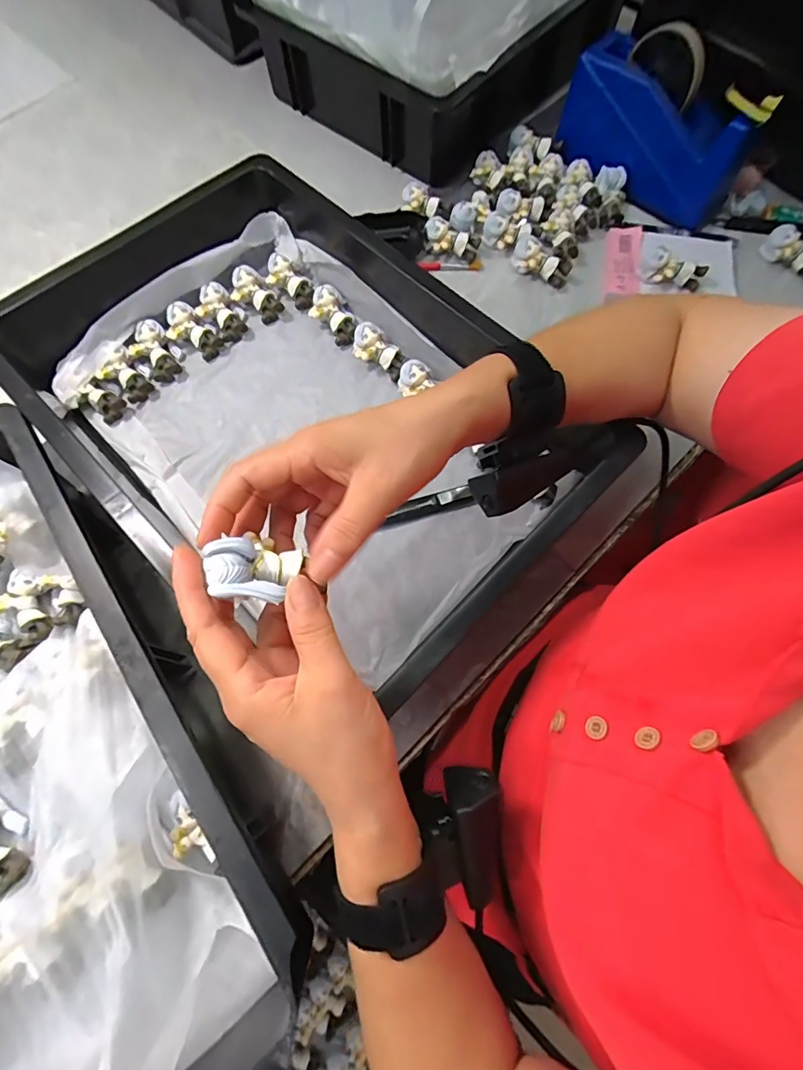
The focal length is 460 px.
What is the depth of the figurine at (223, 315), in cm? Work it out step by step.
Endpoints: (203, 286), (241, 339)
Actual size ≈ 6.6 cm
Size in pixels = √((241 − 203)² + (339 − 286)²) = 65 px
Depth = focal length × actual size ÷ size in pixels = 460 × 6.6 ÷ 65 = 46.7 cm
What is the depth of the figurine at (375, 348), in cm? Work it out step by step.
Endpoints: (353, 332), (402, 365)
Actual size ≈ 5.7 cm
Size in pixels = √((402 − 353)² + (365 − 332)²) = 59 px
Depth = focal length × actual size ÷ size in pixels = 460 × 5.7 ÷ 59 = 44.4 cm
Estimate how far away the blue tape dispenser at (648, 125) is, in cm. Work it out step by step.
Endpoints: (571, 78), (730, 189)
Actual size ≈ 20.1 cm
Size in pixels = √((730 − 571)² + (189 − 78)²) = 194 px
Depth = focal length × actual size ÷ size in pixels = 460 × 20.1 ÷ 194 = 47.7 cm
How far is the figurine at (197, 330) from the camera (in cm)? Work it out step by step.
Endpoints: (167, 307), (218, 354)
Actual size ≈ 6.9 cm
Size in pixels = √((218 − 167)² + (354 − 307)²) = 69 px
Depth = focal length × actual size ÷ size in pixels = 460 × 6.9 ÷ 69 = 46.0 cm
